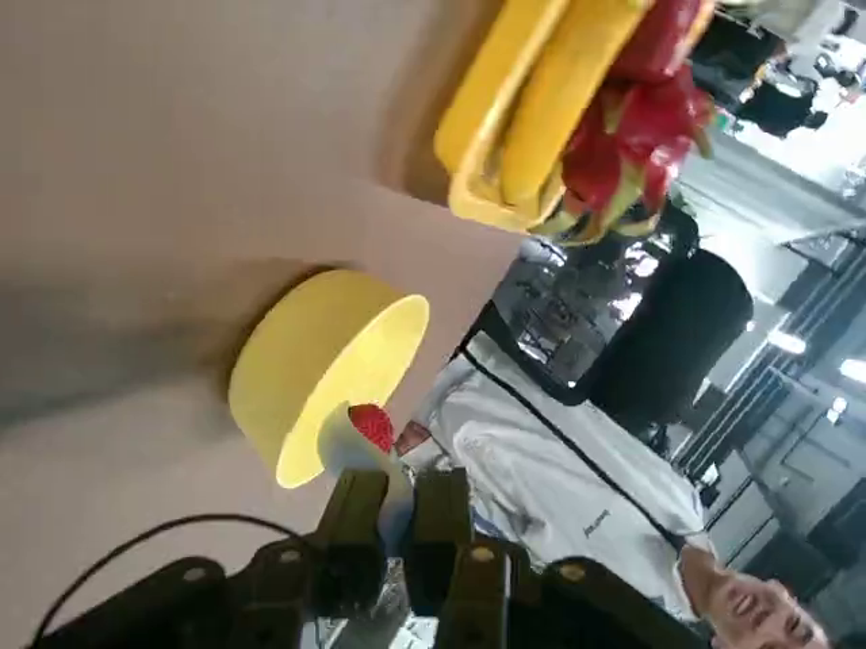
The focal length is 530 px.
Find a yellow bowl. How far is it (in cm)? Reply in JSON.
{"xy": [338, 344], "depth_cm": 21.9}
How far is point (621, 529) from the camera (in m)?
1.02
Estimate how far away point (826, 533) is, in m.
4.60
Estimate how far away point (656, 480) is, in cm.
107.0
